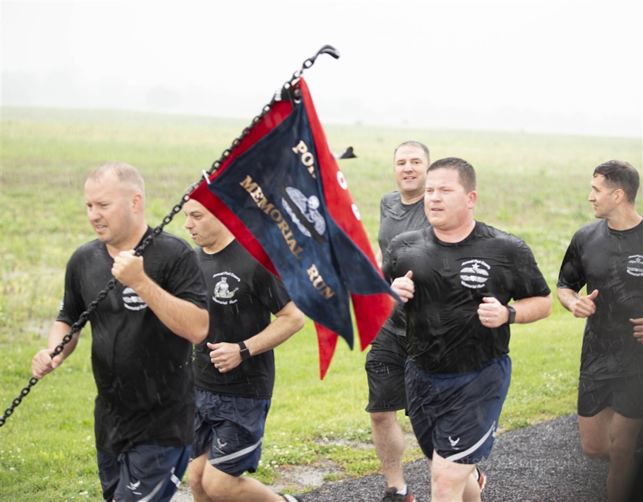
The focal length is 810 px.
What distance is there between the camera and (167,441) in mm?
4281

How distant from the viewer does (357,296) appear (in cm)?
435

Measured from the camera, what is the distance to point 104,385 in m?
4.30

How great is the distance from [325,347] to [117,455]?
1246 mm

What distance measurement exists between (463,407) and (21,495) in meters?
3.74

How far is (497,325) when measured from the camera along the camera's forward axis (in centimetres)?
468

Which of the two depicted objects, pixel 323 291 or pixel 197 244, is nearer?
pixel 323 291

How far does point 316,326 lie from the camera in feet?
14.6

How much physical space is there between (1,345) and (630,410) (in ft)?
34.6

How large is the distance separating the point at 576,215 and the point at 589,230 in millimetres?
26950

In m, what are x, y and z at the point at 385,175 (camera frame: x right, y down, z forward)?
(3.23, -3.80, 41.03)

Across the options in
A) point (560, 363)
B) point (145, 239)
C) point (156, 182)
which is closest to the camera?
point (145, 239)

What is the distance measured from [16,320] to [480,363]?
11684mm

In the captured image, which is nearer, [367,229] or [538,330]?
[538,330]

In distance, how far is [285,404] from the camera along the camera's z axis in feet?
32.2

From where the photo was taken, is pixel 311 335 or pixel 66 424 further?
pixel 311 335

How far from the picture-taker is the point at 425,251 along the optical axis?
504 centimetres

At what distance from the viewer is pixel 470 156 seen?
59.1 m

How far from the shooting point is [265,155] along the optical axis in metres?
4.34

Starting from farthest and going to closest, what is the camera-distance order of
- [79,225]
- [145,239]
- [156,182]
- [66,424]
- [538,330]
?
[156,182] > [79,225] > [538,330] > [66,424] > [145,239]

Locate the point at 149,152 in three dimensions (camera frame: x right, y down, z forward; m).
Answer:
(-9.47, -5.44, 44.94)

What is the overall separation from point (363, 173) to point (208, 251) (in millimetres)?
37090

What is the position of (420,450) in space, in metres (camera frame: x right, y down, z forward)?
(0.93, 1.89, 7.69)
